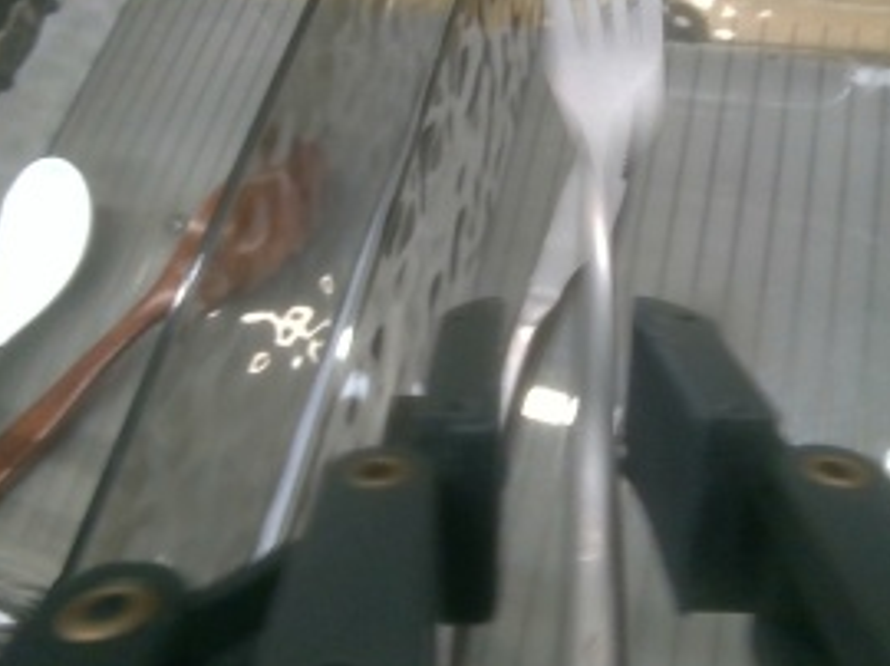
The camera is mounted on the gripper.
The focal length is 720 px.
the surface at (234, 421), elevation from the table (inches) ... 1.5
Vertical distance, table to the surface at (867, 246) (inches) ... 0.0
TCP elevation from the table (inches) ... 4.2
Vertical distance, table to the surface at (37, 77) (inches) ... 0.6
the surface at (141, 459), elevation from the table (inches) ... 2.7
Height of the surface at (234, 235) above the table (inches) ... 2.6
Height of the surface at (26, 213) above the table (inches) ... 0.7
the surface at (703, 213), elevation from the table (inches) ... 0.0
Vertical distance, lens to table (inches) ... 8.5
